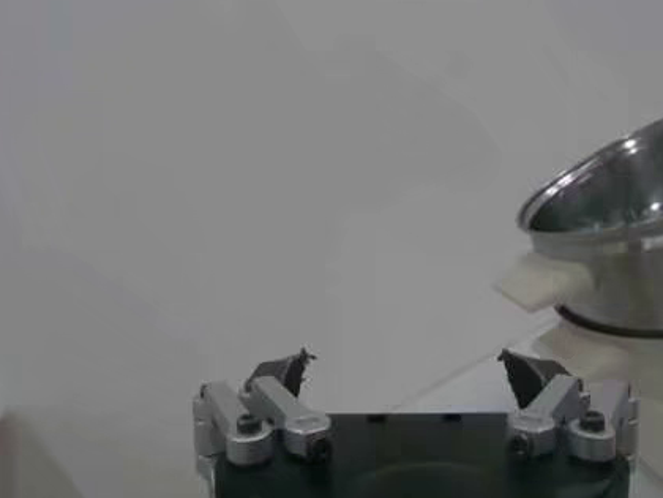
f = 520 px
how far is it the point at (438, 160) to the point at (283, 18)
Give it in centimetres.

25.8

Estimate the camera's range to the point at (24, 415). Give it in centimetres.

70.8

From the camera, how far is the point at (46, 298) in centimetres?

68.1

